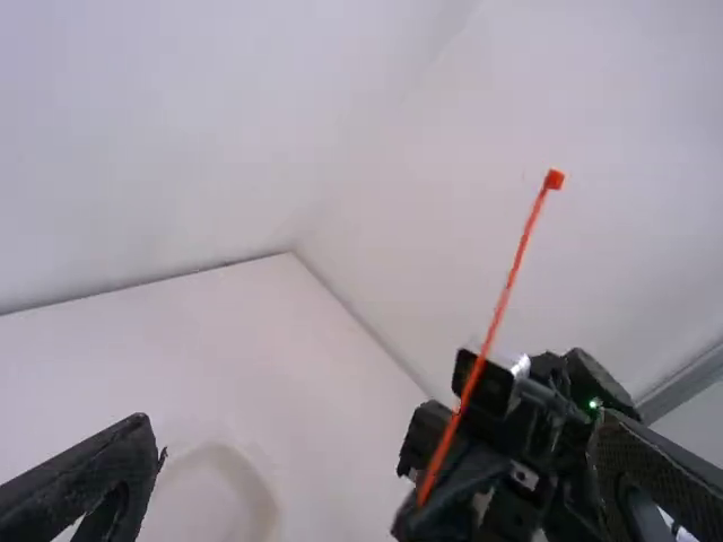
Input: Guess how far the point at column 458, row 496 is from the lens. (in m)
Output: Its depth is about 0.252 m.
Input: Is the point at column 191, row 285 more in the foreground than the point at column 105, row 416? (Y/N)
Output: N
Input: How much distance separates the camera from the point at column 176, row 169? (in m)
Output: Somewhere near 0.581 m.
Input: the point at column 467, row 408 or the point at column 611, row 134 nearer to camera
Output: The point at column 467, row 408, it seems.
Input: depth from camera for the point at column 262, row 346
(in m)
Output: It's roughly 0.777 m from the lens.
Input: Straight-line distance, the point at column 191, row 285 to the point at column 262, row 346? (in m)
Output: Roughly 0.165 m.
